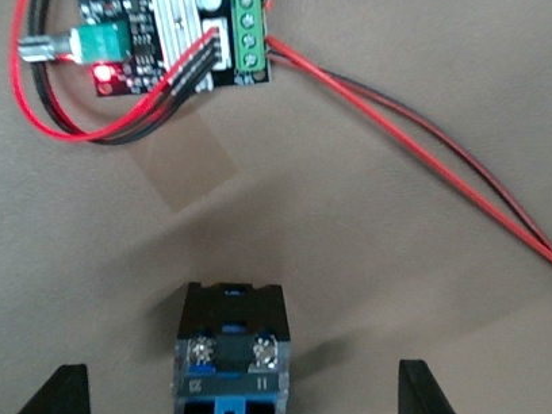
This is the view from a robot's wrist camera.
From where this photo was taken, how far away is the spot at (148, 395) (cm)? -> 17.7 centimetres
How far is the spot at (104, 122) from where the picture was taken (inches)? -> 5.9 inches
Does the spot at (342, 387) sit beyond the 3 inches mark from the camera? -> yes
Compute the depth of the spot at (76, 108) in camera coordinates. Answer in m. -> 0.147 metres
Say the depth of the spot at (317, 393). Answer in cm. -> 18.0 centimetres
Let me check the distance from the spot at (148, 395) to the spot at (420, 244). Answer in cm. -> 10.2 centimetres
